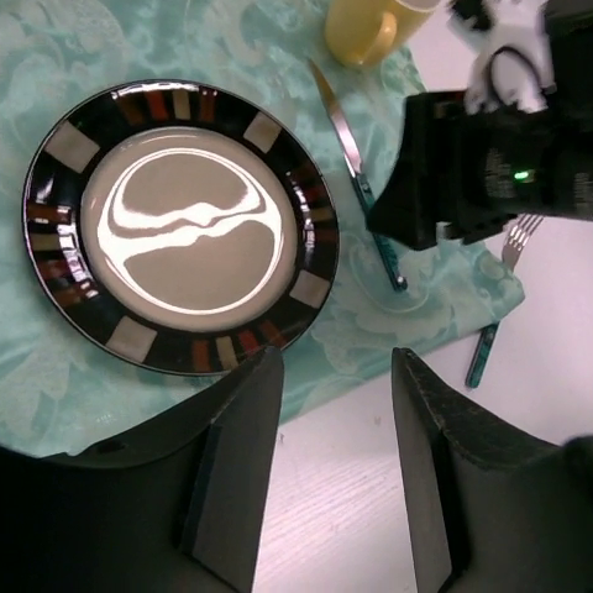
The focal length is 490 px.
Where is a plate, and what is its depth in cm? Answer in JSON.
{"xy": [180, 225], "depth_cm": 36.1}
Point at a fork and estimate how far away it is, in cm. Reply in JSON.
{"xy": [488, 336], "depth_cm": 49.2}
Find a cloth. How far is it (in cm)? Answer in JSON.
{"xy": [41, 392], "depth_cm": 31.0}
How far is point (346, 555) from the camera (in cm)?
39.2
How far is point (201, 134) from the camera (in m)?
0.377
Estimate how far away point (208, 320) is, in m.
0.358
